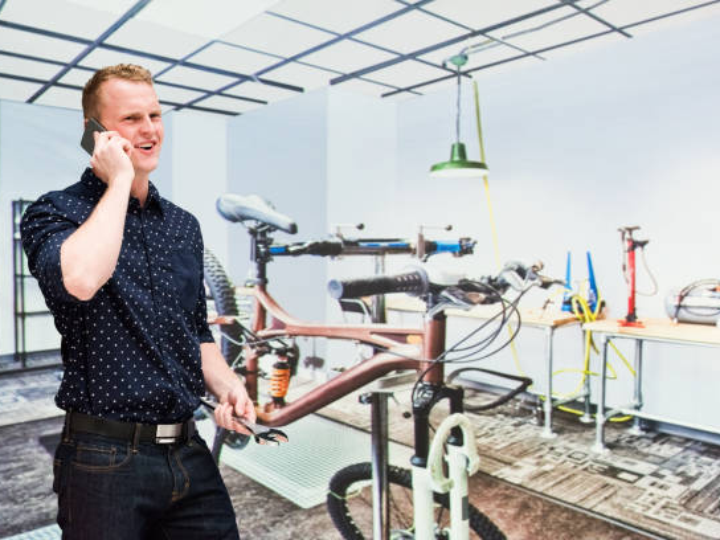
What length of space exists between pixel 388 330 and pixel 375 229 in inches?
150

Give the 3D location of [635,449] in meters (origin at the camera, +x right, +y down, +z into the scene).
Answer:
(1.74, 1.13, 3.59)

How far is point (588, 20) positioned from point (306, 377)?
3748 mm

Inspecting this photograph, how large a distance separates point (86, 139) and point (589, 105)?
161 inches

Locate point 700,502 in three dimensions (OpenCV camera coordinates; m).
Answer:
(1.70, 1.16, 2.85)

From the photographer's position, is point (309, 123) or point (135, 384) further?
point (309, 123)

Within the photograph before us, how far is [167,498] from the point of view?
1.13 metres

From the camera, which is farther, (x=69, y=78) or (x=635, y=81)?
(x=69, y=78)

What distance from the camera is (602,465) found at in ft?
10.9

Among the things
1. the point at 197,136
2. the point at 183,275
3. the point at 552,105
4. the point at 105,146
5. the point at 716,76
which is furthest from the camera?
the point at 197,136

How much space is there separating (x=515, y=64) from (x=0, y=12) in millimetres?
3749

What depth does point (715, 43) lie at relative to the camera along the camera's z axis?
370 cm

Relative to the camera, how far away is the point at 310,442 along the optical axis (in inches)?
141

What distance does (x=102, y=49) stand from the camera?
4.30 metres

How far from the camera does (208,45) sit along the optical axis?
4238 mm

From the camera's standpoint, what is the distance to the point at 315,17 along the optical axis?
12.2ft

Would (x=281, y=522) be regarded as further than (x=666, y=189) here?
No

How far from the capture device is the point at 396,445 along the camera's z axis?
3602 mm

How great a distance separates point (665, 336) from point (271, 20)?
3147 mm

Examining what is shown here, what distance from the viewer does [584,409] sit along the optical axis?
13.8ft

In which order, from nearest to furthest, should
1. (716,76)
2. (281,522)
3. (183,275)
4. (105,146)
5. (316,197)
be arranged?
(105,146), (183,275), (281,522), (716,76), (316,197)

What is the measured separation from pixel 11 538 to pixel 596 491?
2.78 m

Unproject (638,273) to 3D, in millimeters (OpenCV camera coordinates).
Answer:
(2011, 24, 4106)
